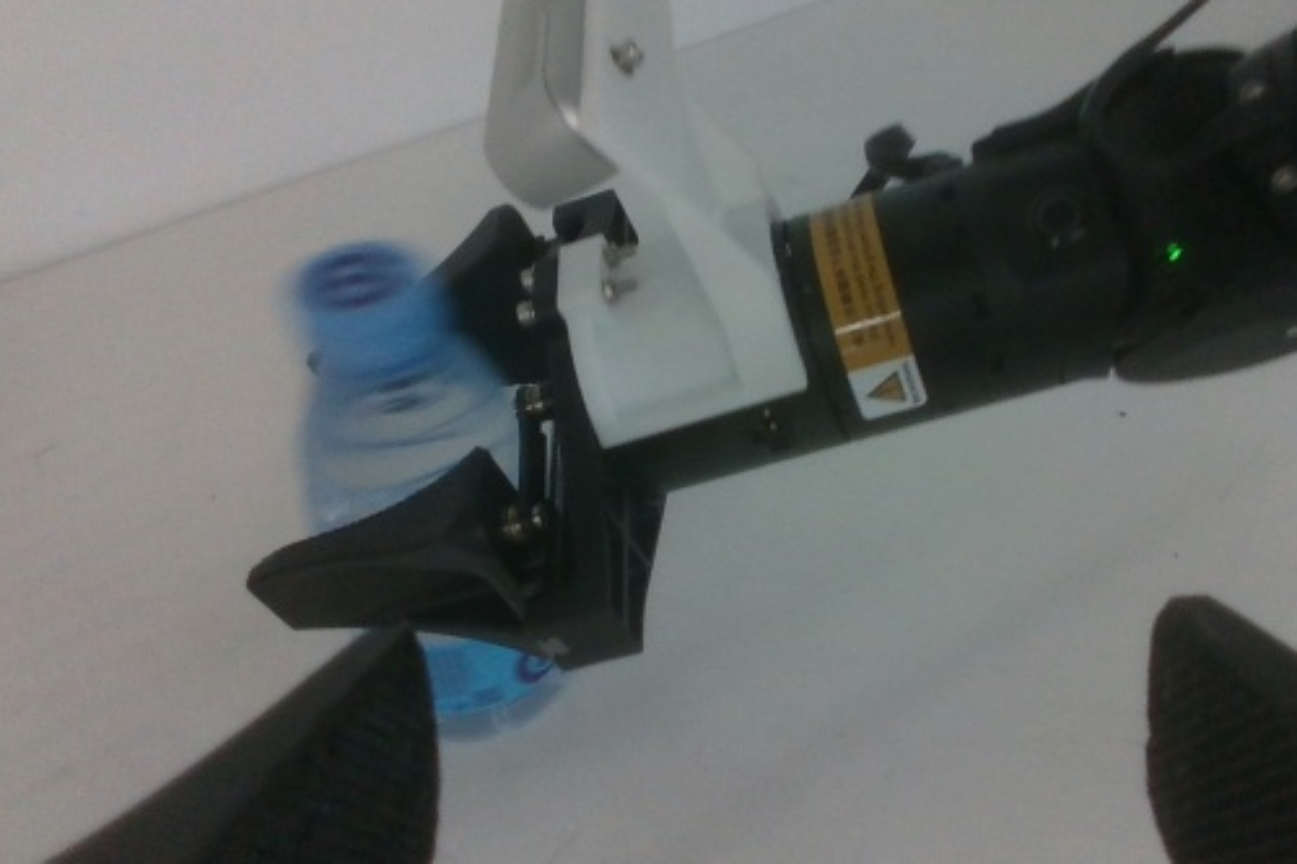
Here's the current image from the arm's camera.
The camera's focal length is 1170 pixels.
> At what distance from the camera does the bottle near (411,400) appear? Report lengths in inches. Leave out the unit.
10.8
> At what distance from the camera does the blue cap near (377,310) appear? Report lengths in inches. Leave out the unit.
10.4
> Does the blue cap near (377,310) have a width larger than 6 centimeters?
no
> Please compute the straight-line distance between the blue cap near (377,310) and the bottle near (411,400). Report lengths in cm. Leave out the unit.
2.3
